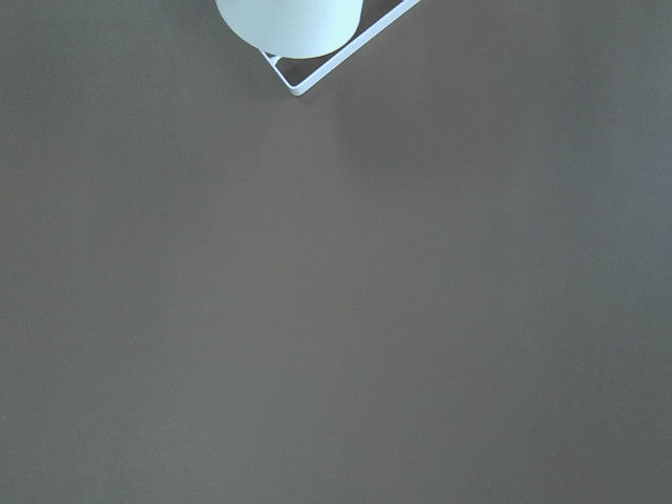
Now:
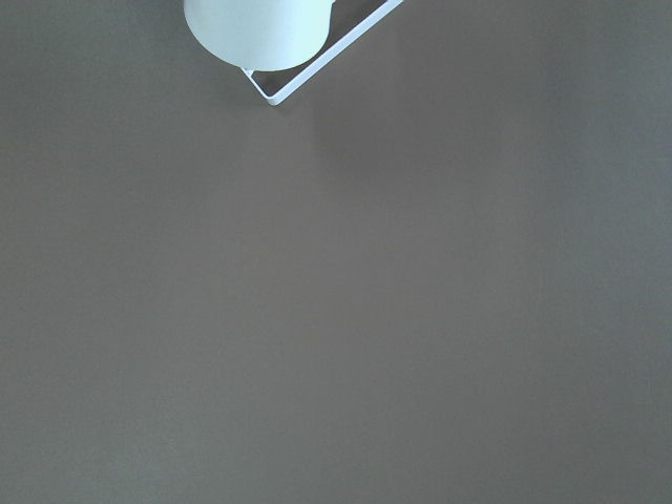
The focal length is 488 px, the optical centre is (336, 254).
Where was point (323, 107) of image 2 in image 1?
[348, 98]
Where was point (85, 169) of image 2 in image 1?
[104, 156]
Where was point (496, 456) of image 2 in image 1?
[514, 456]
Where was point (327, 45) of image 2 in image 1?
[355, 34]
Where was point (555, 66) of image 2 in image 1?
[585, 62]
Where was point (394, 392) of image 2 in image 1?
[412, 389]
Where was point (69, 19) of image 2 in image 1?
[91, 3]
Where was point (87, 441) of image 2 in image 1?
[100, 431]
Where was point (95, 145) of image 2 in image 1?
[114, 132]
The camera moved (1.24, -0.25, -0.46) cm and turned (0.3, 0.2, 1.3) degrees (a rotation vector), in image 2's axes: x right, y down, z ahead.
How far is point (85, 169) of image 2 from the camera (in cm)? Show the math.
Match in image 1: (104, 156)
Lens distortion: small
Corrected for the turn = (104, 156) rotated by (-0.3, -0.2, -1.3) degrees = (100, 164)
Parallax in x = 100 - 85 = 15 px
Pixels from centre = 100 - 336 = -236 px
Depth = (focal length * move right - pixels from centre * move ahead) / parallax = (488 * 1.24 - (-236) * (-0.46)) / 15 = (605.12 - 108.56) / 15 = 496.56 / 15 = 33.1 cm
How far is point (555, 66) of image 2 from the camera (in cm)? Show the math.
Match in image 1: (585, 62)
Lens distortion: small
Corrected for the turn = (585, 62) rotated by (-0.3, -0.2, -1.3) degrees = (578, 60)
Parallax in x = 578 - 555 = 23 px
Pixels from centre = 578 - 336 = 242 px
Depth = (focal length * move right - pixels from centre * move ahead) / parallax = (488 * 1.24 - 242 * (-0.46)) / 23 = (605.12 - (-111.32)) / 23 = 716.44 / 23 = 31.1 cm
